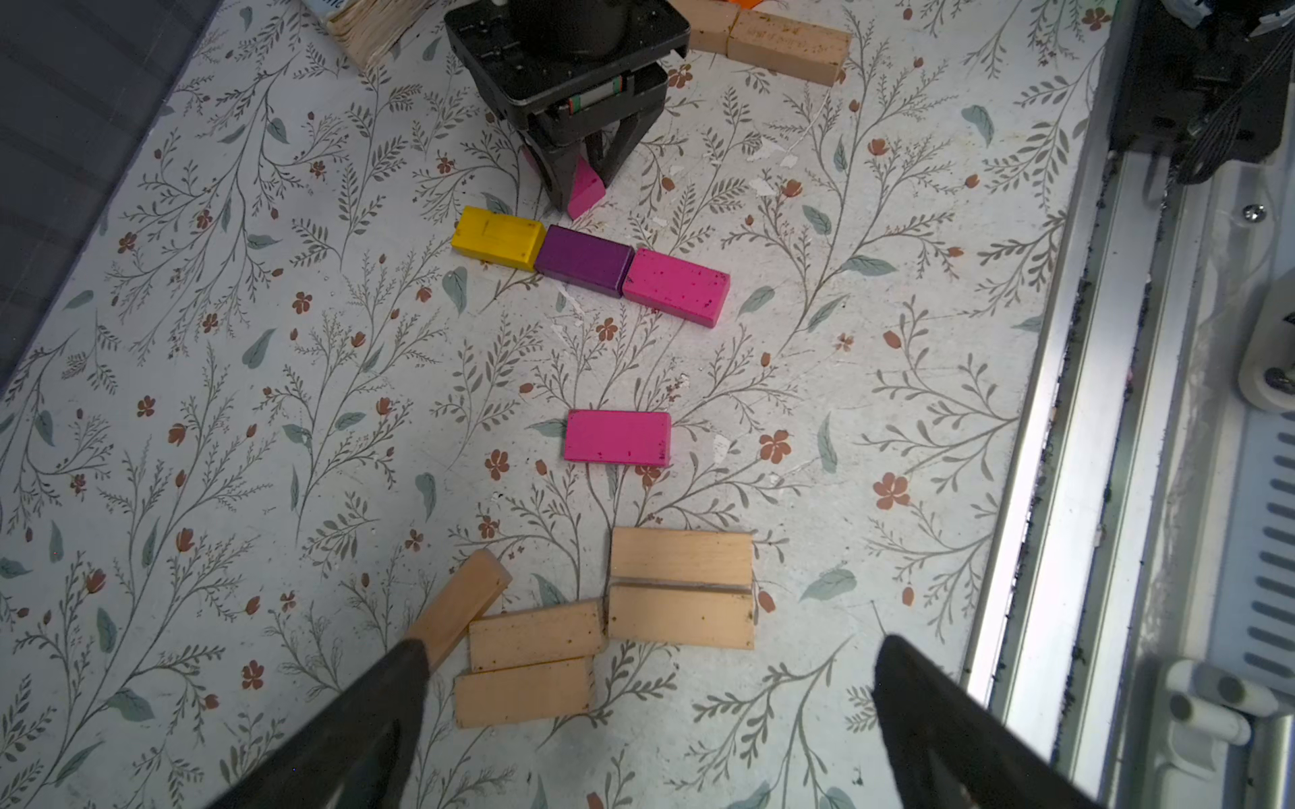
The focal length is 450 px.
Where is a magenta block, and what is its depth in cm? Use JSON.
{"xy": [609, 436], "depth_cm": 25.9}
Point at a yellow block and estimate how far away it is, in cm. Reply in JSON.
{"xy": [492, 237], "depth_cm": 29.9}
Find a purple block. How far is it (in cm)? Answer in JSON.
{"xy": [582, 259], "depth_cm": 28.5}
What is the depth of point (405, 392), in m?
0.303
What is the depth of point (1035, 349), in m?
0.242
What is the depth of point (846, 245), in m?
0.272
